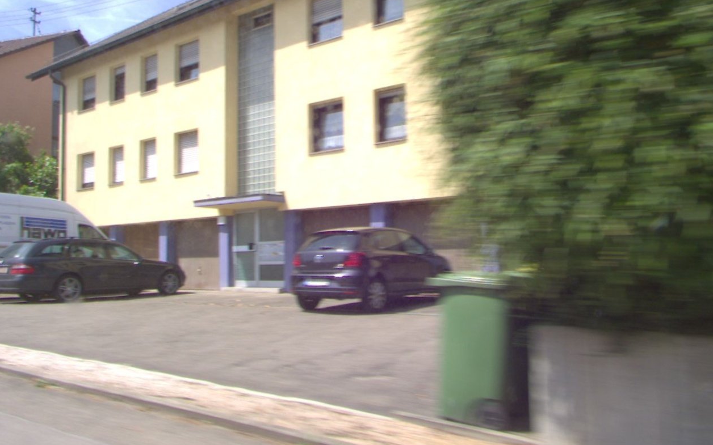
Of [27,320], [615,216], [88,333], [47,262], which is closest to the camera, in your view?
[615,216]

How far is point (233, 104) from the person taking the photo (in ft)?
54.1

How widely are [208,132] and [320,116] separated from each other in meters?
3.99

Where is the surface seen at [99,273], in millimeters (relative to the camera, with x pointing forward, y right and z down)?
(13573, -6273, 1194)

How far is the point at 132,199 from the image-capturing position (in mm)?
18618

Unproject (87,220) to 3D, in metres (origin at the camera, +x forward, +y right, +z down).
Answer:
(16.30, -7.89, -0.07)

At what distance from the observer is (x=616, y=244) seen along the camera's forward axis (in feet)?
9.22

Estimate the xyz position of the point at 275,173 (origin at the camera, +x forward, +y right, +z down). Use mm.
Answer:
(15808, -2299, -1329)

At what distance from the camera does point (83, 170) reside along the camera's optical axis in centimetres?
2062

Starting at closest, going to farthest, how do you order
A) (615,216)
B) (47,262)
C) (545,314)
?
(615,216) → (545,314) → (47,262)

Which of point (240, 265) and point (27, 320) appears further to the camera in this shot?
point (240, 265)

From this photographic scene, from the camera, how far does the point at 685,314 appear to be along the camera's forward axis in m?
3.01

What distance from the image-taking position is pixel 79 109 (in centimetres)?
2066

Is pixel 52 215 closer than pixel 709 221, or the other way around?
pixel 709 221

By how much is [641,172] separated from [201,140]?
51.3ft

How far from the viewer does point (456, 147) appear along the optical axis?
3.12 metres

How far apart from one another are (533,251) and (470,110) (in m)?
0.84

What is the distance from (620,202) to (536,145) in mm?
482

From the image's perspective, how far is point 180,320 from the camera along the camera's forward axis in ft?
29.6

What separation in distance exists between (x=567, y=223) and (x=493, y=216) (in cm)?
47

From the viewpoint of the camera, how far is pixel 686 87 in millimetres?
2430

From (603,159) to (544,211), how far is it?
0.37 m

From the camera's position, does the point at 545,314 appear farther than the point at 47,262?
No
